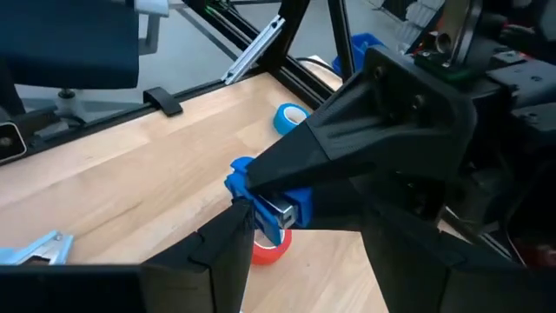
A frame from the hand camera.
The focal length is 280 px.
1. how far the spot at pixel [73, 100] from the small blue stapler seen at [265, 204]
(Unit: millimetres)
around 1371 millimeters
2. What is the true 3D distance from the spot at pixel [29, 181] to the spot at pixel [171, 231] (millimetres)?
around 150 millimeters
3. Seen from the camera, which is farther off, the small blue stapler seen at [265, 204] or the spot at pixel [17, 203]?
the spot at pixel [17, 203]
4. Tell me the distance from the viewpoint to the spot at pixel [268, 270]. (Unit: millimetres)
around 312 millimeters
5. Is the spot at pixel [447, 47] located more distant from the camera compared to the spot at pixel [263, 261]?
no
